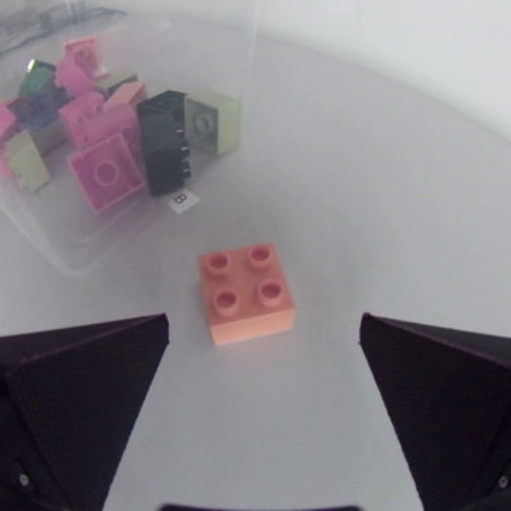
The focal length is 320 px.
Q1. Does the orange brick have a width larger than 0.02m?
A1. yes

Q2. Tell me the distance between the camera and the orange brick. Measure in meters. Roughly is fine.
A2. The z-distance from the camera to the orange brick is 0.12m.

